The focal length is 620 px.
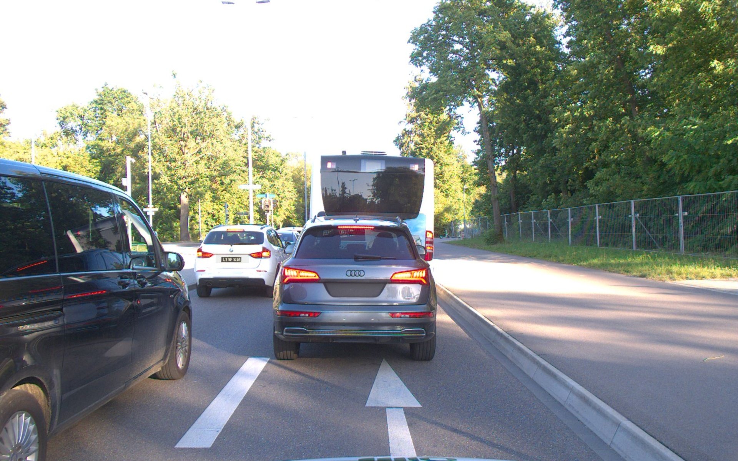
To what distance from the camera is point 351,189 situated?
484 inches

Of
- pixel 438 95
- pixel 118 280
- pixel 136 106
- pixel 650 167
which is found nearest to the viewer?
pixel 118 280

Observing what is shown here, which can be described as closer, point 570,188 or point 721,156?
point 721,156

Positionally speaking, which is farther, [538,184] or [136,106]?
[136,106]

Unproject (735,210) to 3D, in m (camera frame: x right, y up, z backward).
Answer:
(11.98, 0.53, -20.63)

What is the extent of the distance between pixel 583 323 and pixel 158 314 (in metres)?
5.81

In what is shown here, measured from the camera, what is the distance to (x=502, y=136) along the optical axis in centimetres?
5019

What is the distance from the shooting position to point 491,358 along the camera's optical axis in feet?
24.2

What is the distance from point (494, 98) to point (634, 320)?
31836mm

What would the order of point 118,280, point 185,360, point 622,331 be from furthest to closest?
point 622,331 > point 185,360 > point 118,280

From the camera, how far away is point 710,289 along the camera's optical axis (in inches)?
468

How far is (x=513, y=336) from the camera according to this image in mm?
7881

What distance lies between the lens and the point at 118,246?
475 cm

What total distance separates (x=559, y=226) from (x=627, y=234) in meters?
12.3

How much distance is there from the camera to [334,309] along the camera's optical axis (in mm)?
6462

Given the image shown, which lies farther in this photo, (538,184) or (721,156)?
(538,184)

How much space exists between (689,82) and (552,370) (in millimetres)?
18873

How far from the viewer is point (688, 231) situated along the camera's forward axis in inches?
868

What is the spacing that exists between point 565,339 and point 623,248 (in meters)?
16.0

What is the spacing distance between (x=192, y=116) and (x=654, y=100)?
5373 cm

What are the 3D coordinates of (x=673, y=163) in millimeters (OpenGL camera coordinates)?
(10836, 2195, -22519)

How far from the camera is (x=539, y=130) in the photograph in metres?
38.6

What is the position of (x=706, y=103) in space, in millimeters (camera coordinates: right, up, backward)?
(12515, 4447, -23409)
